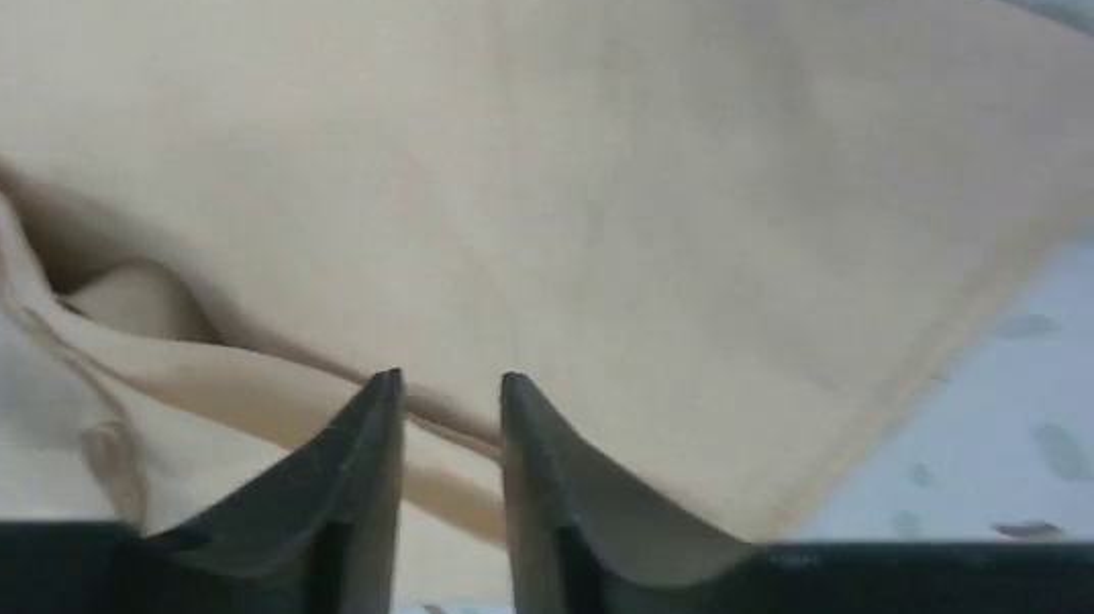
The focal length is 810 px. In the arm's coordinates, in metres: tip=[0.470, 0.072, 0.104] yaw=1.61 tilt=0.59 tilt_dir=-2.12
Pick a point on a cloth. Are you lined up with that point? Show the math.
Cloth: pixel (466, 96)
Going straight down, the gripper lands at: (616, 202)
Gap right in the picture: about -0.045 m
Gap up in the picture: about 0.023 m
Picture right, in the arm's axes = (cos(yaw), sin(yaw)) = (cos(1.61), sin(1.61)) = (-0.039, 0.999)
Picture up, in the arm's axes = (-sin(yaw), cos(yaw)) = (-0.999, -0.039)
Move = gap right * picture right + gap up * picture up = -0.045 * (-0.039, 0.999) + 0.023 * (-0.999, -0.039) = (-0.021, -0.046) m
Goal = tip + move = (0.470, 0.072) + (-0.021, -0.046) = (0.449, 0.026) m
Distance to move = sqrt((-0.021)^2 + (-0.046)^2) = 0.051 m
Lined up (within 0.02 m)? 0.051 >= 0.02, so no
